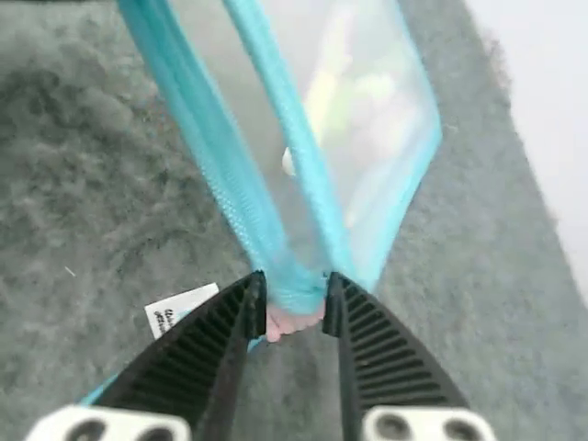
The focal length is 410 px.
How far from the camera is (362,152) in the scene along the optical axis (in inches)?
9.71

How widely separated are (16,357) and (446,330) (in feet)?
0.752

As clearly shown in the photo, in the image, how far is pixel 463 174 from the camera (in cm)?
32.7

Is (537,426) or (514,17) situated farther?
(514,17)

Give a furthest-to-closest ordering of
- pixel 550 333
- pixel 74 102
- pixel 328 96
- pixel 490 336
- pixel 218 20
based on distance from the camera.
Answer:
1. pixel 550 333
2. pixel 490 336
3. pixel 328 96
4. pixel 218 20
5. pixel 74 102

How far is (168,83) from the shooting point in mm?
121

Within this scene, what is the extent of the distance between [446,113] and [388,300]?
6.81 inches

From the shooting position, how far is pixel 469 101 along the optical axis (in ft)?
1.174

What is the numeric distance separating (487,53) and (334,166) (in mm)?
260

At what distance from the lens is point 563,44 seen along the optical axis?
356mm

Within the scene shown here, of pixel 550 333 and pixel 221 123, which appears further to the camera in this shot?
pixel 550 333

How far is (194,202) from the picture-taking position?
0.177 metres

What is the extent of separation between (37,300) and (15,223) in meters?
0.026

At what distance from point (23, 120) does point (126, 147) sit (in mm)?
35

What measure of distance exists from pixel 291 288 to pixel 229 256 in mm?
46

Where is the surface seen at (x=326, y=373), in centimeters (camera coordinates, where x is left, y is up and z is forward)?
(-1.1, -7.3, 19.9)

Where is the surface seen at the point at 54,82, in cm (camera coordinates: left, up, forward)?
(9.2, 5.1, 15.3)

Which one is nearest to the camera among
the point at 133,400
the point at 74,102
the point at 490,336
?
the point at 133,400

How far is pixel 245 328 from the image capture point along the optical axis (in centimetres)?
11.3

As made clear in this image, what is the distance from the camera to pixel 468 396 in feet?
0.870

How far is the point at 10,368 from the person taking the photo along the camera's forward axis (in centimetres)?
12.8

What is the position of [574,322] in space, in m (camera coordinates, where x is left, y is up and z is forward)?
(-0.257, -0.096, 0.393)

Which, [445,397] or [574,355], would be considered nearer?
[445,397]
